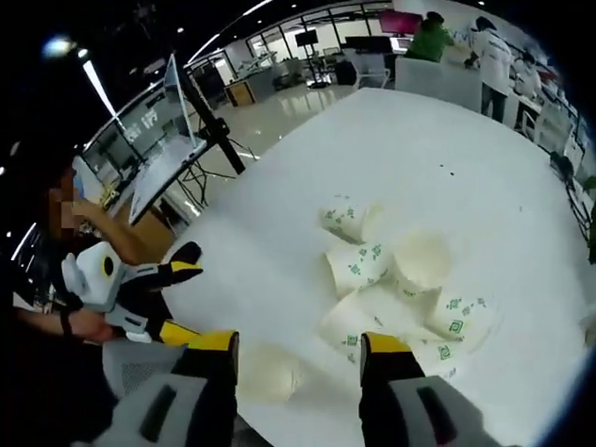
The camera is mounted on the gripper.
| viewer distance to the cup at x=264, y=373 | 0.216 m |
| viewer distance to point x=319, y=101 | 2.875 m |
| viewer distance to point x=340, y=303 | 0.191 m |
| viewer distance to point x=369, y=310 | 0.193 m |
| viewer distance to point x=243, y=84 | 3.548 m |
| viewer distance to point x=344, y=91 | 2.977 m |
